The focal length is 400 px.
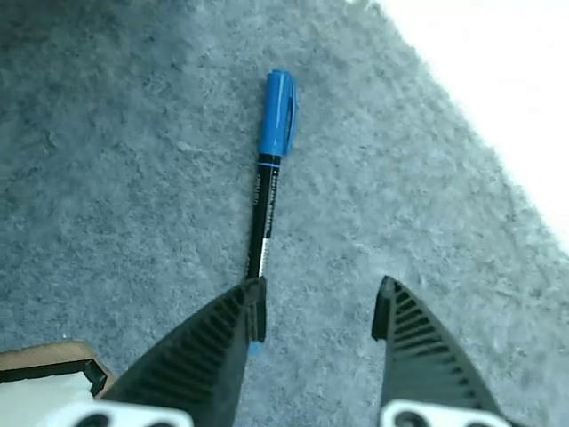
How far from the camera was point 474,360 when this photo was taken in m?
0.205

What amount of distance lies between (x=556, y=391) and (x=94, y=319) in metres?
0.242

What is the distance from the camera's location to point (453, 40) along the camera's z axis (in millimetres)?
198

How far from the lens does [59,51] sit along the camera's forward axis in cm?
21.0

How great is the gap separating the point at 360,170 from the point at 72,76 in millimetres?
158

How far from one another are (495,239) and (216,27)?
0.177m

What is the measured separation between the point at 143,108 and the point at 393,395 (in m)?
0.185

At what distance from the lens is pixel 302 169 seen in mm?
206

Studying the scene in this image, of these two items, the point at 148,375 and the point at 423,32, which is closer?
the point at 148,375

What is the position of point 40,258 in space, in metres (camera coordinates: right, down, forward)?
(-0.136, 0.024, 0.215)

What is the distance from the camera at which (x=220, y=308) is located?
0.363ft

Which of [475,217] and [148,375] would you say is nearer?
[148,375]

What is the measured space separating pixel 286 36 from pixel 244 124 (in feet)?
0.160

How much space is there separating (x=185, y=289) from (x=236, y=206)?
0.052 m

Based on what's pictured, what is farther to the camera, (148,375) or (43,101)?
(43,101)

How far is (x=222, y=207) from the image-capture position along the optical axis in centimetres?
20.9

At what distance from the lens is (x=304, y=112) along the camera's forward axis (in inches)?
8.04

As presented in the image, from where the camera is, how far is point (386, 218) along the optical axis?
0.670 feet

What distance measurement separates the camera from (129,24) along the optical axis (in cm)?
20.7

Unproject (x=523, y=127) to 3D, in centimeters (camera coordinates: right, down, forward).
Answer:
(11.2, -4.2, 19.8)

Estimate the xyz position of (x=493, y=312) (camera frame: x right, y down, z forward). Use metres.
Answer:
(0.100, 0.050, 0.203)
